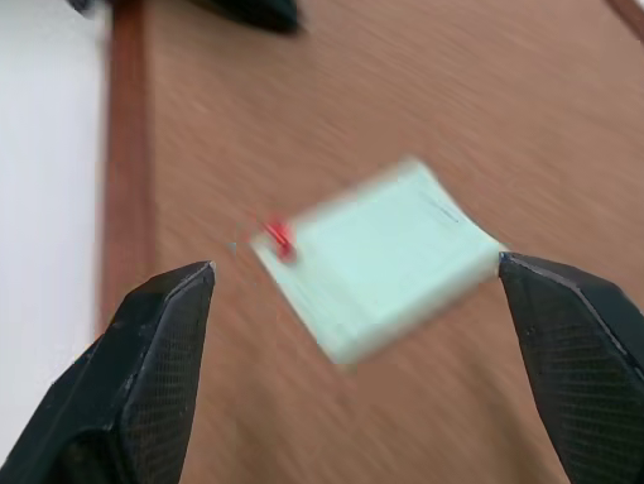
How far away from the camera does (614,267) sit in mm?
185

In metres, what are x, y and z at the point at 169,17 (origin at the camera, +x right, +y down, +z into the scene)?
(-0.074, -0.110, 0.236)

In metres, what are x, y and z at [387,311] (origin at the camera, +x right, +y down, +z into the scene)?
(0.021, 0.023, 0.165)

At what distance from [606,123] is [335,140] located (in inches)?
5.05

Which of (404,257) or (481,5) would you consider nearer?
(404,257)

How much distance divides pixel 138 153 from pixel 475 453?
15.5cm

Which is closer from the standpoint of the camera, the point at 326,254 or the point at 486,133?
the point at 326,254

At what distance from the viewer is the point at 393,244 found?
0.588 ft

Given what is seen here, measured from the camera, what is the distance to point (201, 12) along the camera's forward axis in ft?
0.786

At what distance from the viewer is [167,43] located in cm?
22.5

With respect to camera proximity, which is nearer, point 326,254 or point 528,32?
point 326,254

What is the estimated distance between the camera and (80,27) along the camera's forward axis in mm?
242

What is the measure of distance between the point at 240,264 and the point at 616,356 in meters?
0.122

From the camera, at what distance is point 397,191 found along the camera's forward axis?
0.630 ft

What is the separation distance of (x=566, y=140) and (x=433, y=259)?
0.307 feet

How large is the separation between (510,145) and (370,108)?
6.2 cm

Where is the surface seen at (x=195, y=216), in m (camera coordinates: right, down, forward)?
(-0.045, -0.009, 0.177)

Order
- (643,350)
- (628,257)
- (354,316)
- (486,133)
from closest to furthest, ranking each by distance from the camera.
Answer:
(643,350), (354,316), (628,257), (486,133)

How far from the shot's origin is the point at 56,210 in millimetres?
183

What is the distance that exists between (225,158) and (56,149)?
0.235ft

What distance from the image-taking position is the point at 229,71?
0.718 feet

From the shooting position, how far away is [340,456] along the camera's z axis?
0.141 metres

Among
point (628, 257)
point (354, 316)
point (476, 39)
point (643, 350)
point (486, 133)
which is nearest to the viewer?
point (643, 350)
